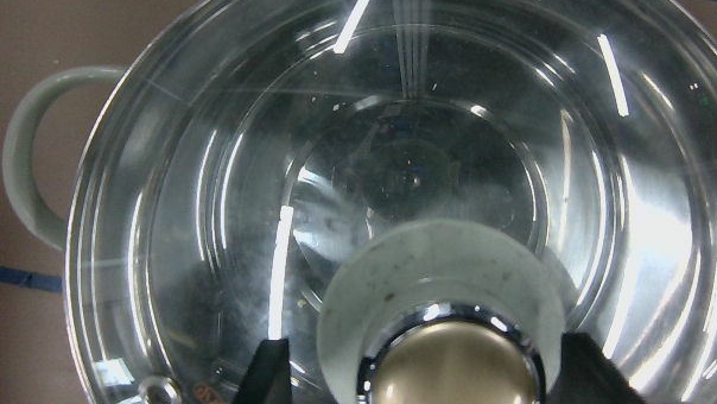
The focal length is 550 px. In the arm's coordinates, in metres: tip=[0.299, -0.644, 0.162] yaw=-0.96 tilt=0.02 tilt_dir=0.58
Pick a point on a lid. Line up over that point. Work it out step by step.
Lid: pixel (239, 163)
Spot straight below the gripper: (422, 355)
Offset right in the picture ≈ -0.075 m
Offset up in the picture ≈ 0.048 m
Picture right, in the arm's axes = (cos(yaw), sin(yaw)) = (cos(-0.96), sin(-0.96)) = (0.574, -0.819)
Picture up, in the arm's axes = (-sin(yaw), cos(yaw)) = (0.819, 0.574)
Move = offset right × picture right + offset up × picture up = -0.075 × (0.574, -0.819) + 0.048 × (0.819, 0.574) = (-0.004, 0.089) m
New position = tip + move = (0.299, -0.644) + (-0.004, 0.089) = (0.295, -0.555) m
Length of the move = √((-0.004)² + 0.089²) = 0.089 m
Lined up to begin with (within 0.02 m)? 0.089 ≥ 0.02, so no
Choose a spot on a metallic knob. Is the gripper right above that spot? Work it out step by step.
Metallic knob: pixel (455, 382)
Spot straight below the gripper: (422, 355)
Offset right in the picture ≈ 0.005 m
Offset up in the picture ≈ 0.010 m (measured parallel to the ground, though from here the point appears below the landing spot)
Picture right, in the arm's axes = (cos(yaw), sin(yaw)) = (cos(-0.96), sin(-0.96)) = (0.574, -0.819)
Picture up, in the arm's axes = (-sin(yaw), cos(yaw)) = (0.819, 0.574)
Move = offset right × picture right + offset up × picture up = 0.005 × (0.574, -0.819) + 0.010 × (0.819, 0.574) = (0.011, 0.002) m
New position = tip + move = (0.299, -0.644) + (0.011, 0.002) = (0.310, -0.642) m
Length of the move = √(0.011² + 0.002²) = 0.011 m
Lined up (within 0.02 m)? 0.011 < 0.02, so yes
